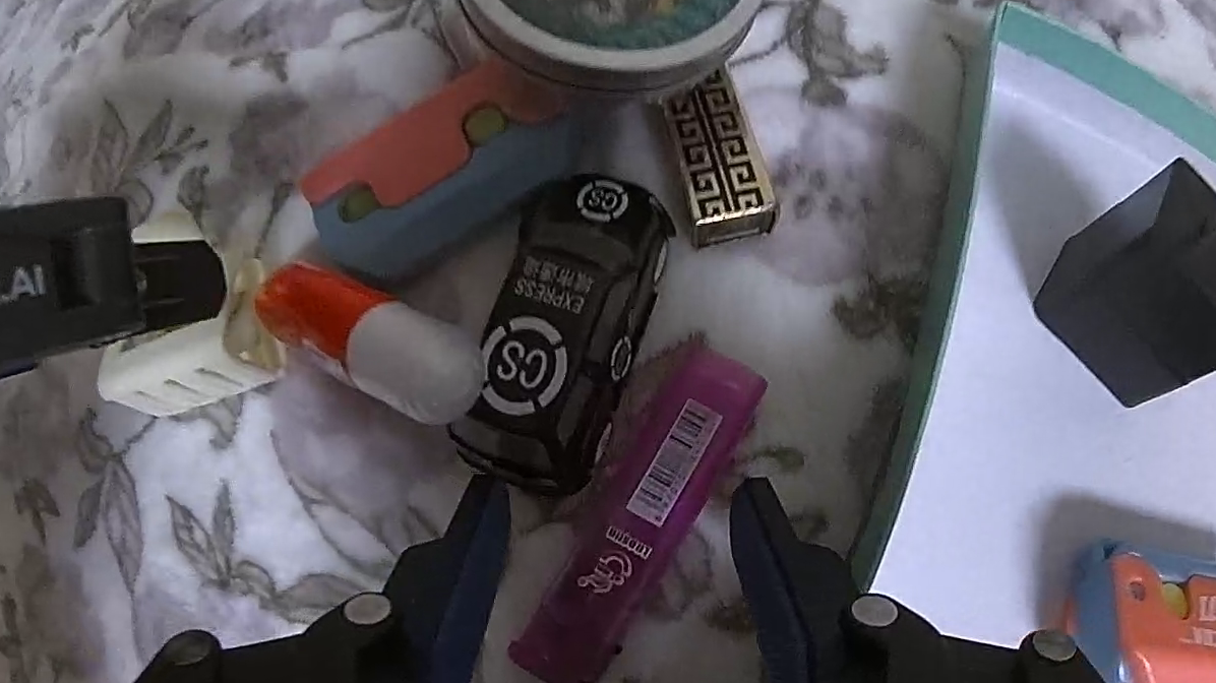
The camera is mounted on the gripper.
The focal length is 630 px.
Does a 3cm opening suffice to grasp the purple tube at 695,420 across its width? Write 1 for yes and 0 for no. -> 1
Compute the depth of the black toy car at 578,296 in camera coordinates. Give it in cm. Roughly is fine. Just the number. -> 12
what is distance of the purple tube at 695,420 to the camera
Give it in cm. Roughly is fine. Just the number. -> 13
